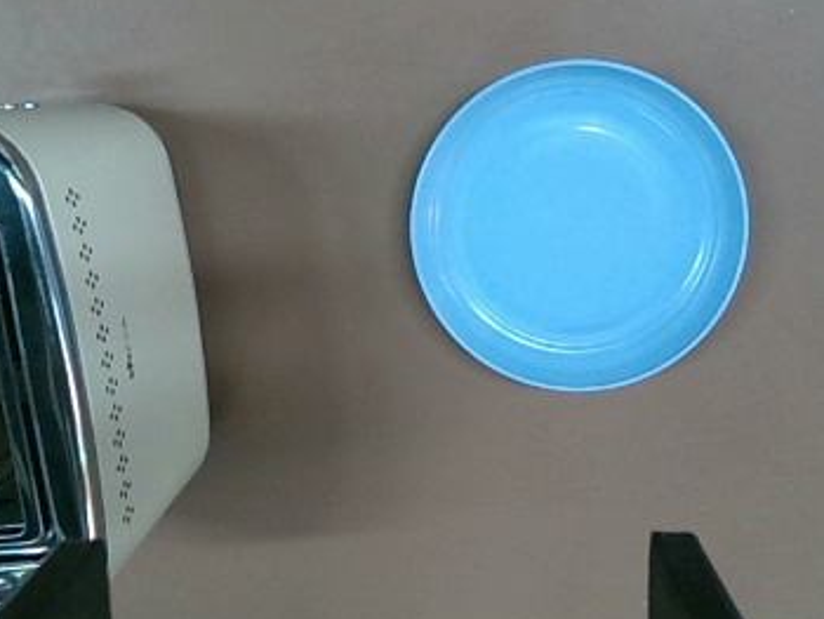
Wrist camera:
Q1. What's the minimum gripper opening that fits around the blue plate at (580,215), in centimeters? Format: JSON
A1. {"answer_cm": 20.0}

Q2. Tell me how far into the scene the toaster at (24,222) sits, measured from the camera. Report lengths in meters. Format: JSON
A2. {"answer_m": 0.394}

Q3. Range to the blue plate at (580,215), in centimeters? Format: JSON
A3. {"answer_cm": 55.4}

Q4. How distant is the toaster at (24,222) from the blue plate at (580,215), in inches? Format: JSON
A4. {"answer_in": 12.2}

